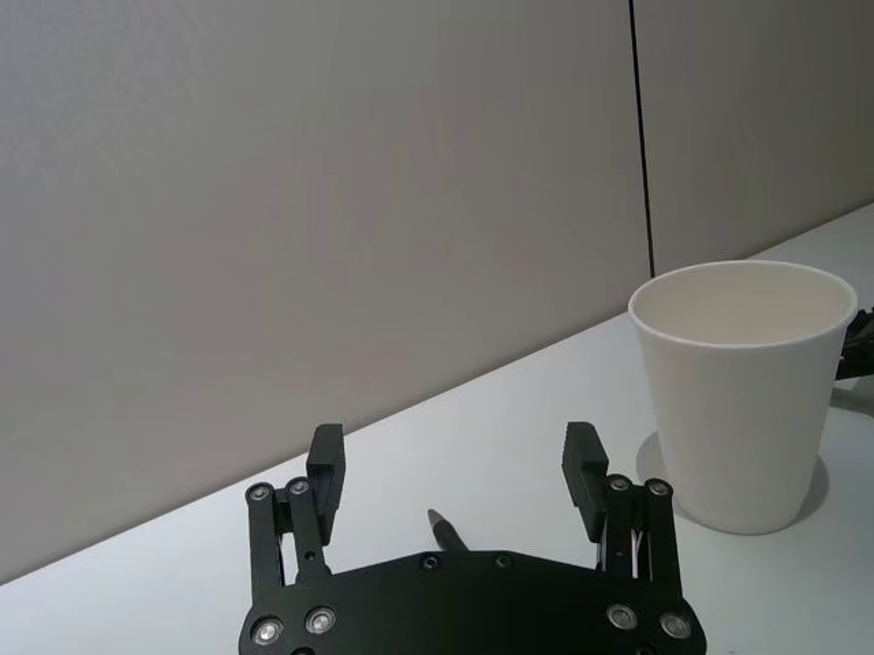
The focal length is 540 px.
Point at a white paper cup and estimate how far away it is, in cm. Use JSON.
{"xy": [744, 396], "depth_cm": 21.1}
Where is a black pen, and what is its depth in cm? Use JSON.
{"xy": [444, 527], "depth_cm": 30.3}
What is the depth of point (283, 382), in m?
0.39
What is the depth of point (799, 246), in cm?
52.2
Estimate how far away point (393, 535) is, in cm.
31.7
